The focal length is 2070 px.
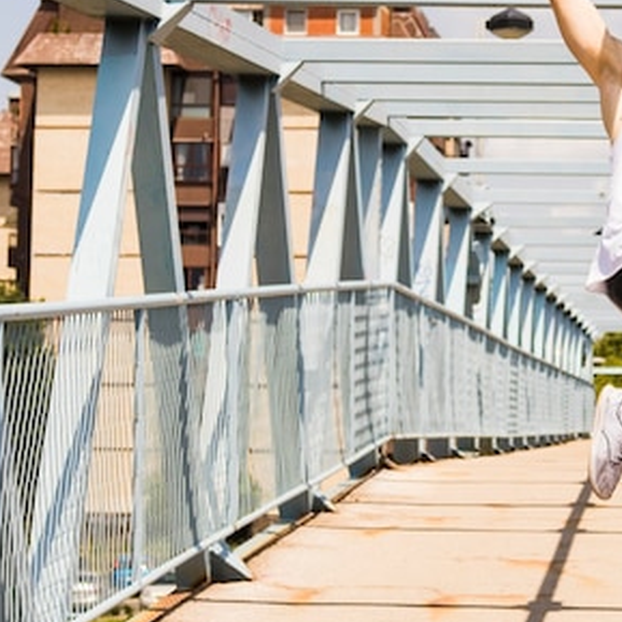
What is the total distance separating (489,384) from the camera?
22626mm

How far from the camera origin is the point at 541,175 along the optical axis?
22.1m

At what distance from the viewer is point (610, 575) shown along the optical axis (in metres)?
8.14

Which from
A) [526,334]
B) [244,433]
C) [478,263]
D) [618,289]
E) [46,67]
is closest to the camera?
[618,289]

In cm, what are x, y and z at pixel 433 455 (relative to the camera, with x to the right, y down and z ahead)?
(106, 124, 1790)

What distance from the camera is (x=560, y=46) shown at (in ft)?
45.7

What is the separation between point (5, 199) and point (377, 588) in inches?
2640

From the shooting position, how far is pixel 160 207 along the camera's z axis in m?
9.70

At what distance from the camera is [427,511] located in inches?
428

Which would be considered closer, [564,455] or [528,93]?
[528,93]

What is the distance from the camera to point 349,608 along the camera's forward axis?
7529 millimetres

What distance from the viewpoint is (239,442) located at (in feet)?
29.2

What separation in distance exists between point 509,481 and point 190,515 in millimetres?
5222

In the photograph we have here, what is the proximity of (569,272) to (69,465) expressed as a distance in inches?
1248

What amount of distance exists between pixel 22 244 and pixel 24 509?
183 ft

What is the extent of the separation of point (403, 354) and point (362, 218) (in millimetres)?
1377

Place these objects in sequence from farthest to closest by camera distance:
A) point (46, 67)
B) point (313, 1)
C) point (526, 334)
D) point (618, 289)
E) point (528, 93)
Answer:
point (46, 67) > point (526, 334) > point (528, 93) > point (313, 1) > point (618, 289)

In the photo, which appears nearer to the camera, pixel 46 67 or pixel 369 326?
pixel 369 326

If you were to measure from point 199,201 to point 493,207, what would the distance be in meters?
36.6

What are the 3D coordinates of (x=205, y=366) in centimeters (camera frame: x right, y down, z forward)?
(-43, 22, 844)

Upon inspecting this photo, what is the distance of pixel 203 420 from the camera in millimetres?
8428

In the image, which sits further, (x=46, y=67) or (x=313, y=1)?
(x=46, y=67)

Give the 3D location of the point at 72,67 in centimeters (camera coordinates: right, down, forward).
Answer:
(-701, -714, 6093)
